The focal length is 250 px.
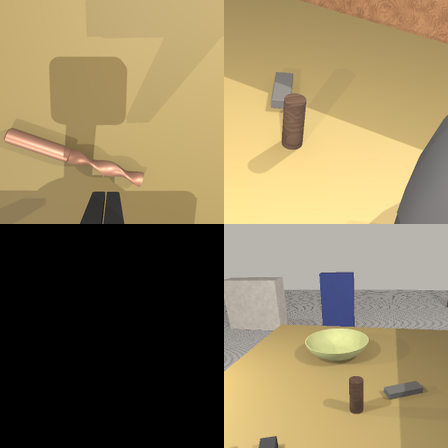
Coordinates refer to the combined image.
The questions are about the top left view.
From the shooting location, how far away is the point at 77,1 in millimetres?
147

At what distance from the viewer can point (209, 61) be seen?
155 millimetres

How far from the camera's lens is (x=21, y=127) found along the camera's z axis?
0.171 m

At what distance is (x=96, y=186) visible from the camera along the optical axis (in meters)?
0.184

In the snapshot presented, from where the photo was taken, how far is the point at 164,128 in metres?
0.170

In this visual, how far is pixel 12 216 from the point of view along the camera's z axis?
193 mm

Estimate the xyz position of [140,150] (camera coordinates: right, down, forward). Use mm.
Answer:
(20, 27, 175)

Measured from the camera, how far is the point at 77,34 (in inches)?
6.01

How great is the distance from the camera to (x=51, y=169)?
18.1 centimetres

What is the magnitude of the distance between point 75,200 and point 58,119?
6.5 centimetres

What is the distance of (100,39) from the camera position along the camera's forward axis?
0.502 ft

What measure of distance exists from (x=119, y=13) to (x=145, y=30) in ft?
0.060

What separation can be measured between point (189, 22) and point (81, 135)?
100 mm

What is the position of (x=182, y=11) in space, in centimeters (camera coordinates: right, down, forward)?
(4.2, -6.0, 14.7)

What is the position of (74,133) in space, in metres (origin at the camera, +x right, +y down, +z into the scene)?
(-0.026, 0.015, 0.172)
